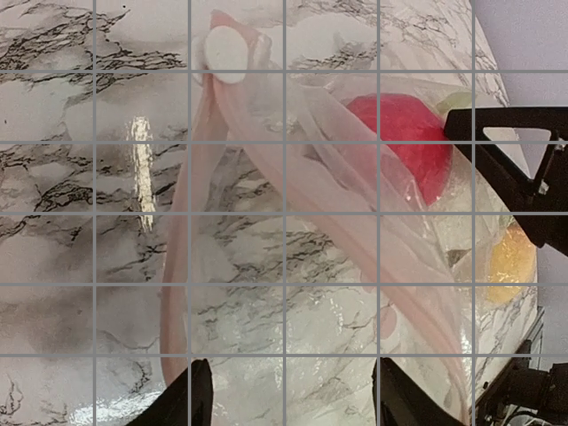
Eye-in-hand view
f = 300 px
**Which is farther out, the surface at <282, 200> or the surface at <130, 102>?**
surface at <282, 200>

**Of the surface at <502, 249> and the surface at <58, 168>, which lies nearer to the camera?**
surface at <58, 168>

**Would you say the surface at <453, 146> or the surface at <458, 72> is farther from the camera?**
surface at <458, 72>

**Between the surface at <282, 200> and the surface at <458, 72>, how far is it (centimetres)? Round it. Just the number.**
32

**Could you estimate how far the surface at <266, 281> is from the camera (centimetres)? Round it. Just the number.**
17

